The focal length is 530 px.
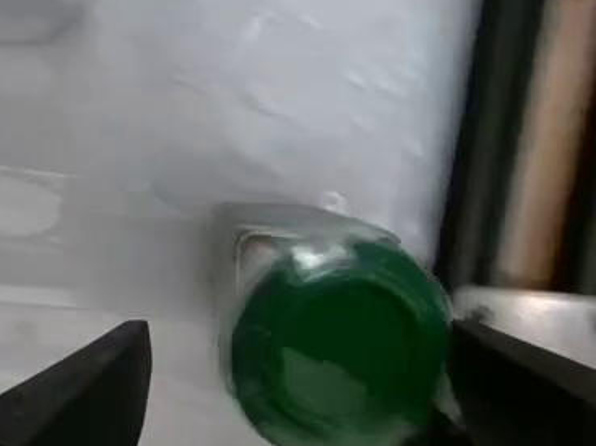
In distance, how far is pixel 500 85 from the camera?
0.683 feet

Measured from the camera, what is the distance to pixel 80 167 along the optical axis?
7.36 inches

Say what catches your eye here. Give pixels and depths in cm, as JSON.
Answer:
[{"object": "dark frame rail", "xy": [505, 120], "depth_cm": 20.9}, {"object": "green-lidded jar", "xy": [341, 355], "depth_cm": 10.0}]

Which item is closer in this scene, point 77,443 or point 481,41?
point 77,443

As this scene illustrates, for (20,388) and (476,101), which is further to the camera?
(476,101)

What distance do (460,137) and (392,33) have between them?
0.158 feet

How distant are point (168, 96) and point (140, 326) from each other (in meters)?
0.11

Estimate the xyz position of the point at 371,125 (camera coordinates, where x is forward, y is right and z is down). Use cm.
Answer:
(20.9, 2.7, -3.7)

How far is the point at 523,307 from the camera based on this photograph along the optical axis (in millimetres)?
208

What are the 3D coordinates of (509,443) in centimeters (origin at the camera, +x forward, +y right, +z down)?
(8.6, 3.4, 3.6)

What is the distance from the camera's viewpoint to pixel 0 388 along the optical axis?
0.19 metres

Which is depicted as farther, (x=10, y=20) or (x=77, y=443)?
(x=10, y=20)

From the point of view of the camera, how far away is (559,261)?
0.23 meters

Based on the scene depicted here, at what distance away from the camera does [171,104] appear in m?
0.19

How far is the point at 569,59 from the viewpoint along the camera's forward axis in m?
0.22

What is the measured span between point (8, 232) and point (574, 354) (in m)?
0.22

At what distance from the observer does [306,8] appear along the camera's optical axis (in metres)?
0.20
